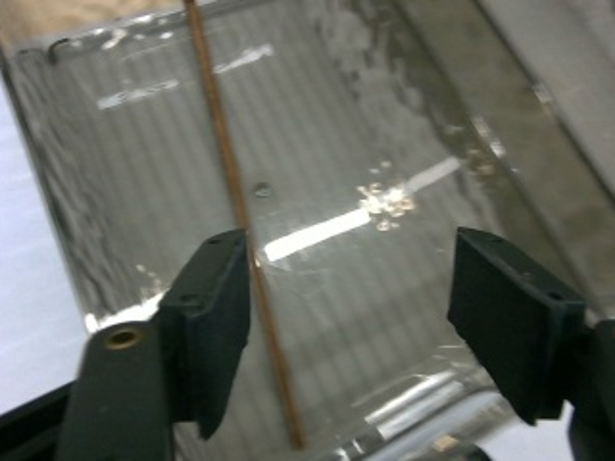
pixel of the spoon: spoon not visible
the surface at [539, 47] minus the chopstick at [233, 177] depth: 5.3 centimeters
distance camera to the surface at [91, 48]: 23.8 centimeters
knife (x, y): not found
the surface at [102, 335] z distance from camera: 6.7 centimeters
